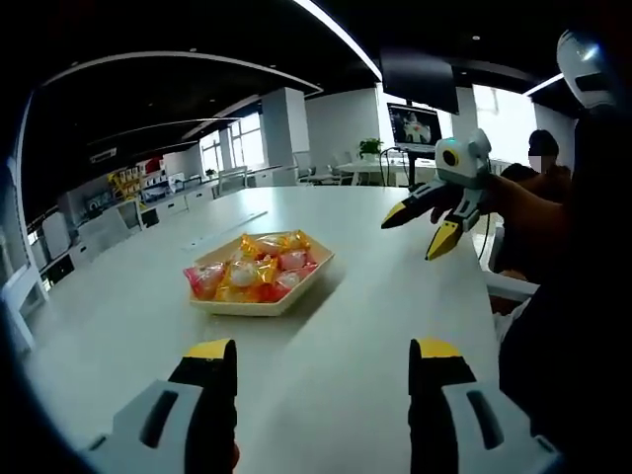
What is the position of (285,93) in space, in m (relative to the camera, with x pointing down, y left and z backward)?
(-2.991, 0.748, -3.418)

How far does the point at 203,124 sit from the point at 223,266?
6.377 m

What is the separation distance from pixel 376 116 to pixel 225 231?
4435mm

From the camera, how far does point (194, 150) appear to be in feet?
17.595

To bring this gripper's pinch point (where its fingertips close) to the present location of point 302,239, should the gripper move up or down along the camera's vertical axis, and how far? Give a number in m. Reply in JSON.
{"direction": "up", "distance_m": 0.052}

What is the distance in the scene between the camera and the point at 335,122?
4167 mm

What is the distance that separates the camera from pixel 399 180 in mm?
3178

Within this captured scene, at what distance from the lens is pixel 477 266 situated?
0.832ft

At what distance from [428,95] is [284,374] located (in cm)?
117.2

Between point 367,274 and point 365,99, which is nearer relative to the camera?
point 367,274

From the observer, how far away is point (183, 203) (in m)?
1.953

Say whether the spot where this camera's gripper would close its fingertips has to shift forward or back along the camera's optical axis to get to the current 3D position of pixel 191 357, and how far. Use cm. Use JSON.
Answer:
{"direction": "back", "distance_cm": 5.9}

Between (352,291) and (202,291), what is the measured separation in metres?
0.186

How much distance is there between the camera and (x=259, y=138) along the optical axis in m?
4.850

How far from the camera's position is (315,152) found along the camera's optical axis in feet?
15.030

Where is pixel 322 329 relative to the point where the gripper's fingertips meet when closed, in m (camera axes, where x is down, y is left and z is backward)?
(0.039, -0.002, -0.073)

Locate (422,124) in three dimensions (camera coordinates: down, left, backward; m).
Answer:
(-0.607, -0.522, -0.882)

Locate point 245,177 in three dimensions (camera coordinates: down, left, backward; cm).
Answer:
(-85.8, 104.5, -259.5)

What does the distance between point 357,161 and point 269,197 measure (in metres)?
2.123

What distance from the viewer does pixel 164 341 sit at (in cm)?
17.2

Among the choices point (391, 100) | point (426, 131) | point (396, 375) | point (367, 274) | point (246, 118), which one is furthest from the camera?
point (246, 118)

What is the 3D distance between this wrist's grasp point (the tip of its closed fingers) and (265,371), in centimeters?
8.4

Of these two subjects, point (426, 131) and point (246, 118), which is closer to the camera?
point (426, 131)

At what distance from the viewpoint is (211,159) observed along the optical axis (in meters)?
5.430

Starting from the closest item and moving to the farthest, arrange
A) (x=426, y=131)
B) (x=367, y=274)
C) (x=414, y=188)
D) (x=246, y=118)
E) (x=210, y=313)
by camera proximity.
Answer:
(x=210, y=313) < (x=367, y=274) < (x=414, y=188) < (x=426, y=131) < (x=246, y=118)

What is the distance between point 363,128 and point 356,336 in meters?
4.629

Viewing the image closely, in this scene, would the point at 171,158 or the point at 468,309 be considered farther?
the point at 171,158
